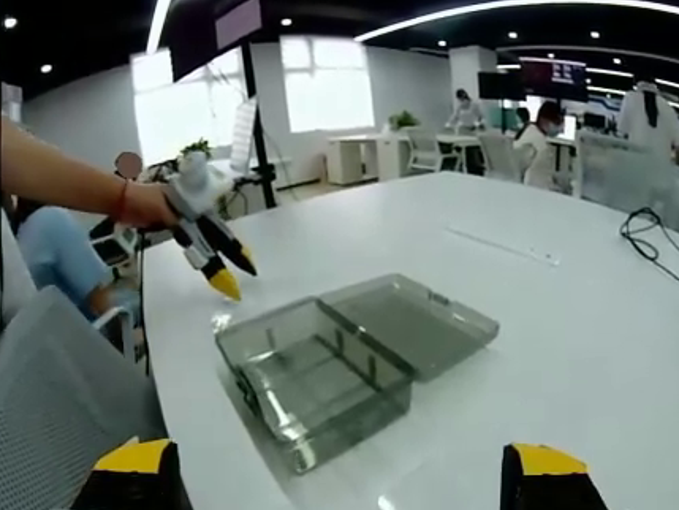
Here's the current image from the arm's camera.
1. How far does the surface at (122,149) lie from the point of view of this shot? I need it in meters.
Estimated at 3.95 meters.
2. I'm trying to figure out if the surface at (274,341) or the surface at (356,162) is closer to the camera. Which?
The surface at (274,341).
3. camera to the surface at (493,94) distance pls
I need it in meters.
3.16 meters, roughly.
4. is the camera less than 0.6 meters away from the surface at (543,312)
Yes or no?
Yes.
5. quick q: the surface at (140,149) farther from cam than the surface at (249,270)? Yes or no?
Yes.
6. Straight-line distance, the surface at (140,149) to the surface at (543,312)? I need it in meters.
~5.14 meters
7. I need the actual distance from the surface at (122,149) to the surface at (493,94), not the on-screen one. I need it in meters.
4.85 meters or so.
